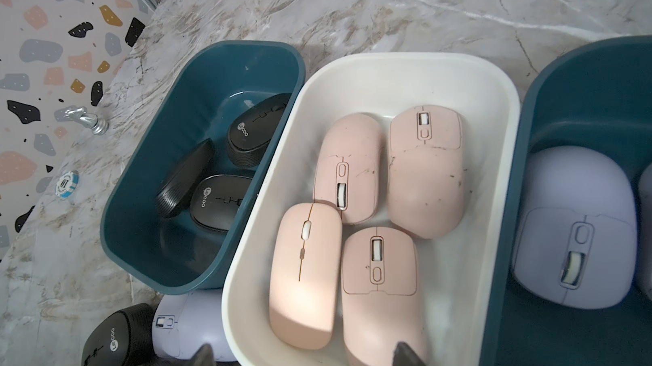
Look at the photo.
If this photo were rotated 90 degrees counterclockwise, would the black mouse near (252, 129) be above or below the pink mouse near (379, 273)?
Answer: Below
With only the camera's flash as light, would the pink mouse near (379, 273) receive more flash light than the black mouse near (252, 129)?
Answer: Yes
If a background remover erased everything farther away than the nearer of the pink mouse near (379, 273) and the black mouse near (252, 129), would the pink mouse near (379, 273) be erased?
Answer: No
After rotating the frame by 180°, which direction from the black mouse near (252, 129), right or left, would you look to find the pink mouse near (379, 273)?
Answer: Left
